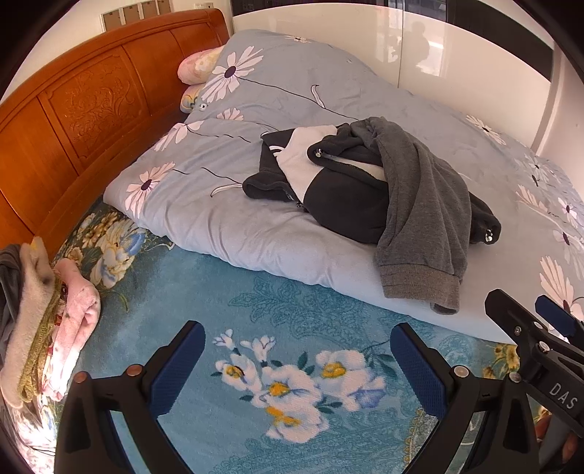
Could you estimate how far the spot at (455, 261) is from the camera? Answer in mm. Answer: I'd estimate 232 millimeters.
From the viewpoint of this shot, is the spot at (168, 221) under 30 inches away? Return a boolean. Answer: True
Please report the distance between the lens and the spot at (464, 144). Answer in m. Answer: Roughly 0.512 meters from the viewpoint.
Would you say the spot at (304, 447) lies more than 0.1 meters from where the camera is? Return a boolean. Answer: True
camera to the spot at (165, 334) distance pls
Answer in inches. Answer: That's 11.9 inches.
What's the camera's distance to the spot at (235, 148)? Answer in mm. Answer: It's 457 millimeters away.
